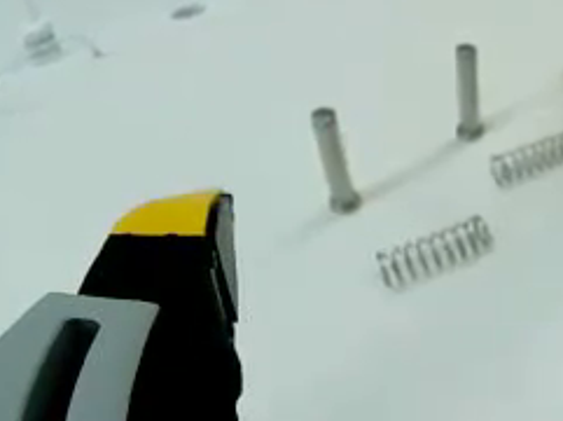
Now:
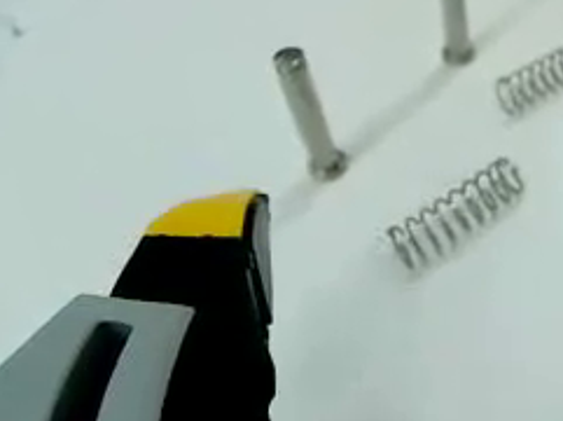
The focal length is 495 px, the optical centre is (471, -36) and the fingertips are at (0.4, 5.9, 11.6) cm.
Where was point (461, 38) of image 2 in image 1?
[472, 119]
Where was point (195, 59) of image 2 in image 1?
[250, 104]
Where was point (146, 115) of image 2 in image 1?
[202, 142]
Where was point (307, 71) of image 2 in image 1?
[336, 127]
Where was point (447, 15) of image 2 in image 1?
[462, 99]
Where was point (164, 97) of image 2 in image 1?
[220, 130]
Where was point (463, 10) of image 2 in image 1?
[476, 97]
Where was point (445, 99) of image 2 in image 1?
[452, 165]
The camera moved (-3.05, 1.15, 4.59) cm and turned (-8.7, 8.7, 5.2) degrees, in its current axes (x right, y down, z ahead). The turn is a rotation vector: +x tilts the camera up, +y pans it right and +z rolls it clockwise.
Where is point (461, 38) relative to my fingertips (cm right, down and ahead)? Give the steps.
Same point in image 1: (472, 119)
Lens distortion: small
Corrected for the turn = (472, 119) rotated by (8.7, -8.7, -5.2) degrees = (408, 43)
Shift in x = 408 - 461 = -53 px
Pixels from centre = 408 - 471 = -63 px
Depth = (focal length · move right - pixels from centre · move ahead) / shift = (495 · (-3.05) - (-63) · 4.59) / (-53) = (-1509.75 - (-289.17)) / (-53) = -1220.58 / (-53) = 23.0 cm
Right of the camera = (x - centre x) · depth / focal length = (461 - 471) · 23.0 / 495 = -0.5 cm
Down from the camera = (y - centre y) · depth / focal length = (38 - (-36)) · 23.0 / 495 = 3.4 cm
Offset = (right, down, depth) - fingertips = (-0.5, 3.4, 23.0) - (0.4, 5.9, 11.6) = (-0.9, -2.5, 11.4) cm
Between the fingers? no
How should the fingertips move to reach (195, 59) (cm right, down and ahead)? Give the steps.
Same point in image 1: (250, 104)
Lens distortion: too large to triangulate
Depth by eye ≈ 24.7 cm
Right of the camera ≈ -15.7 cm
Down from the camera ≈ 5.4 cm
Offset = (right, down, depth) - fingertips = (-15.7, 5.4, 24.7) - (0.4, 5.9, 11.6) = (-16.1, -0.5, 13.1) cm
Between the fingers? no
